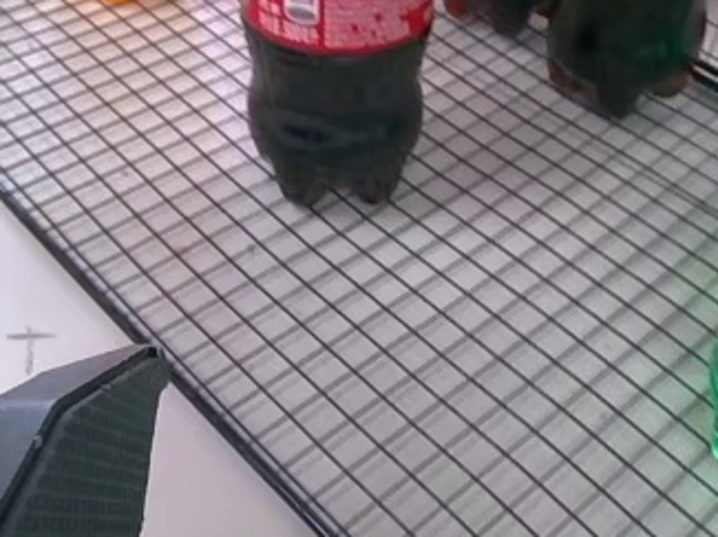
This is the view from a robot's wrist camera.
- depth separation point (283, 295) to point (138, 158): 46 mm
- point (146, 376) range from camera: 94 mm
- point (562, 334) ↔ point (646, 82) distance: 128 mm
